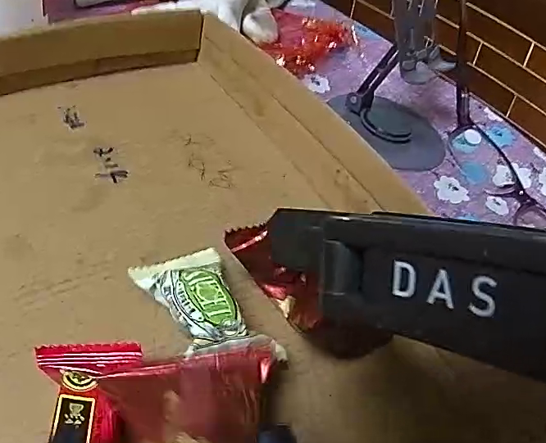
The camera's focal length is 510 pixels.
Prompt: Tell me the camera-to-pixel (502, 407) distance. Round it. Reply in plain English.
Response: Approximately 17 centimeters.

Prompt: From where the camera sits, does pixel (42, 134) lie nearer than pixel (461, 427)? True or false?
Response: False

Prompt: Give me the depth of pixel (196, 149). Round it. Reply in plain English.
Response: Somewhere near 25 centimeters.

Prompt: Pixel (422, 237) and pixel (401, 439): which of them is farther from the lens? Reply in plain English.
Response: Pixel (401, 439) is the more distant one.

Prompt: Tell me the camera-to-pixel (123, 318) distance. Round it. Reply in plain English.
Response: The camera is 17 centimeters from pixel (123, 318).

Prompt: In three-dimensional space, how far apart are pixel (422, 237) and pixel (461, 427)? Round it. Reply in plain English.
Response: I get 13 centimeters.

